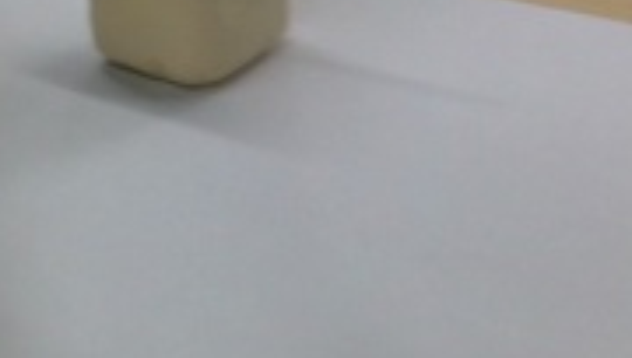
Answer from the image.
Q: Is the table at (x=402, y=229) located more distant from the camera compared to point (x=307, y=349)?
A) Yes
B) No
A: A)
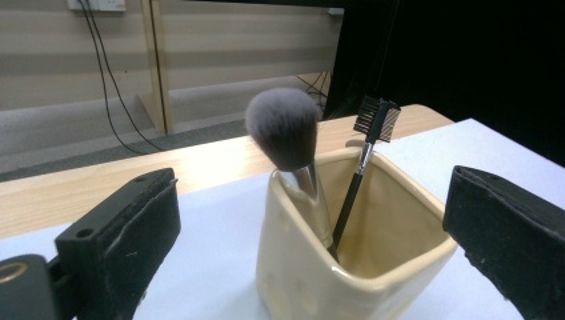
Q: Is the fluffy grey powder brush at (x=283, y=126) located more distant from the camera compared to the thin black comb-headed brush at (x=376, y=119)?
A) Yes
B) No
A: B)
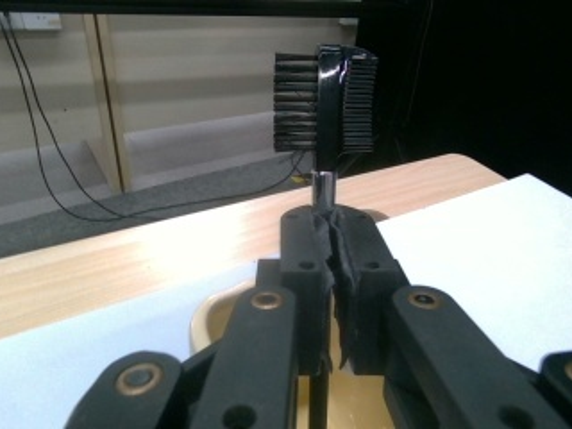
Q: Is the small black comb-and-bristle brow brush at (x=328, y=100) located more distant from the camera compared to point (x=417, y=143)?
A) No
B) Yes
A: A)
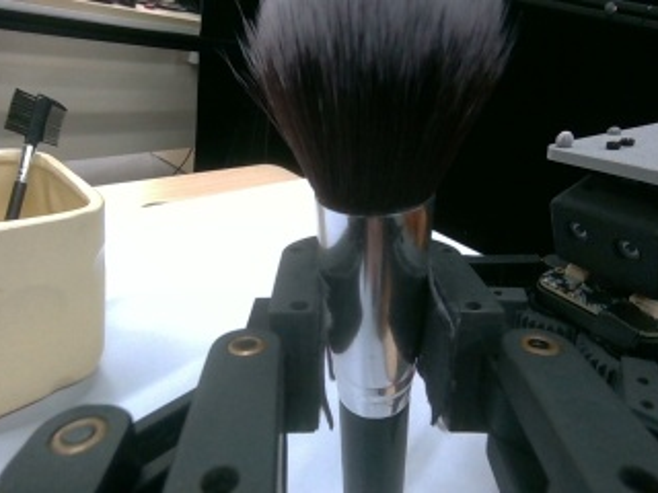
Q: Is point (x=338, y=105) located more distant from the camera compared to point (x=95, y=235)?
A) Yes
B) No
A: B)
